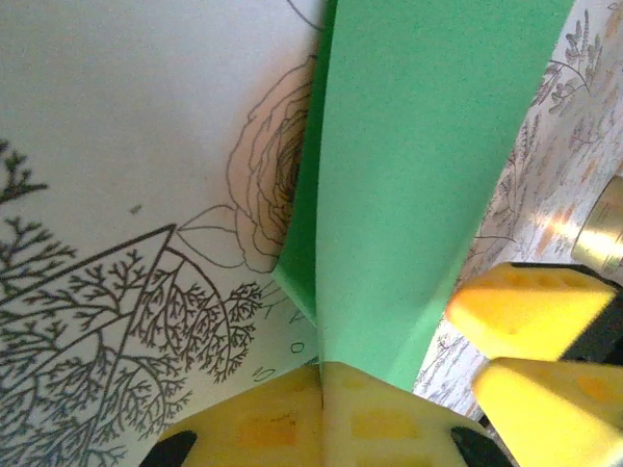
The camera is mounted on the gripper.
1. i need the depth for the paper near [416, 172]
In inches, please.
3.9 inches
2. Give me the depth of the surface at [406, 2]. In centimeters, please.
7.2 centimeters
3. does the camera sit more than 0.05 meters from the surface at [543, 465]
Yes
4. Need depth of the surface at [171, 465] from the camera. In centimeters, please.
5.5 centimeters
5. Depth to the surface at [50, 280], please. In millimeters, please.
50 millimeters
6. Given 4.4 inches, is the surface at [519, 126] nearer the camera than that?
No
